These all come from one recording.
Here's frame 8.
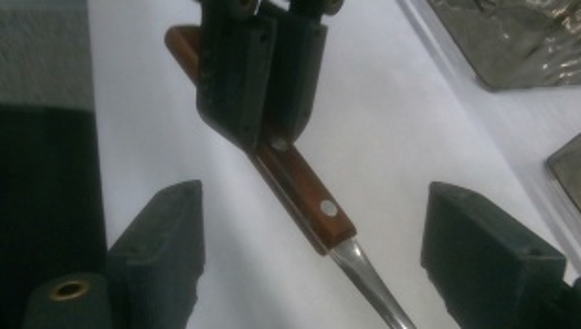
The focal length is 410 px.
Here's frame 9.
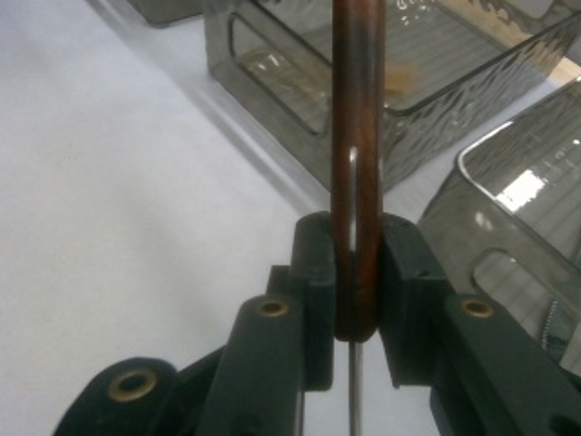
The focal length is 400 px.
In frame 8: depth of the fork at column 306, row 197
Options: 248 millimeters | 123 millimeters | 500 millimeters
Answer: 123 millimeters
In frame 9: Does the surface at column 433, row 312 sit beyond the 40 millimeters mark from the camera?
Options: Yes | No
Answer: Yes
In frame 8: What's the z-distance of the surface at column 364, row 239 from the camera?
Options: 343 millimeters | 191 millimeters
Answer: 191 millimeters
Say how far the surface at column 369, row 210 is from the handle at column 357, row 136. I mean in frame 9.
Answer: 15 millimeters.
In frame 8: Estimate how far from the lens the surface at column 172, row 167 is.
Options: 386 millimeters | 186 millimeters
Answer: 186 millimeters
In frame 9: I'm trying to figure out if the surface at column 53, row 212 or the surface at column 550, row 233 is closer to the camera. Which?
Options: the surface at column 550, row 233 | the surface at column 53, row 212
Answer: the surface at column 53, row 212
